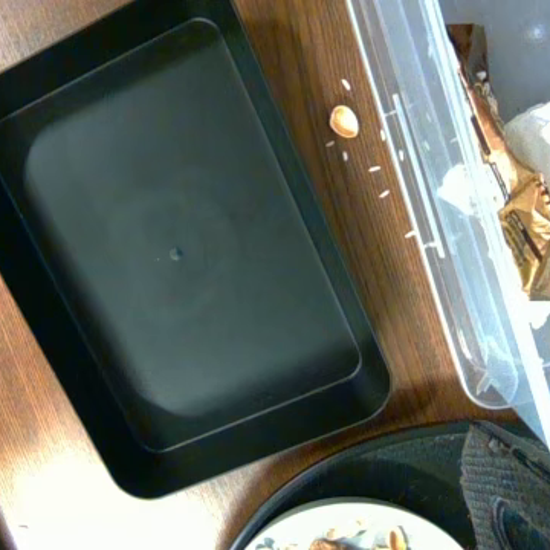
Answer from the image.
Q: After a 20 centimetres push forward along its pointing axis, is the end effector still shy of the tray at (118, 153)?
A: yes
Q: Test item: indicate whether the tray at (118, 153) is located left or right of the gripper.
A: left
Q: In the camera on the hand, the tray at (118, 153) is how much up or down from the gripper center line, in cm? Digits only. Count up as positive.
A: 0.4
